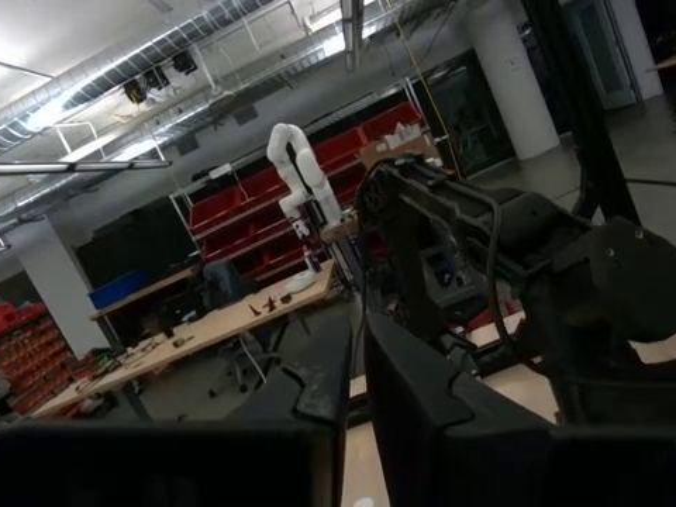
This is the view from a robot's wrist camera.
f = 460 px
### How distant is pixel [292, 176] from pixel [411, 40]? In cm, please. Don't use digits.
Three hundred forty-three centimetres

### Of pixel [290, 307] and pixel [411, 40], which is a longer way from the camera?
Pixel [411, 40]

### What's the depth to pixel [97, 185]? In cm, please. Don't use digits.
Five hundred three centimetres

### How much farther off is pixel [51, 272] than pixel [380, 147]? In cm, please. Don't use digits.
One hundred eighty-six centimetres

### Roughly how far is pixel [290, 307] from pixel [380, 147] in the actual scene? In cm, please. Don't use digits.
One hundred thirty-eight centimetres

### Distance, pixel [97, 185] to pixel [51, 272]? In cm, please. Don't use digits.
One hundred nine centimetres

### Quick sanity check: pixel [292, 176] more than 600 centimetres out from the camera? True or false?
False

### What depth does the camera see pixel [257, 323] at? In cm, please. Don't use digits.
Two hundred twenty-seven centimetres

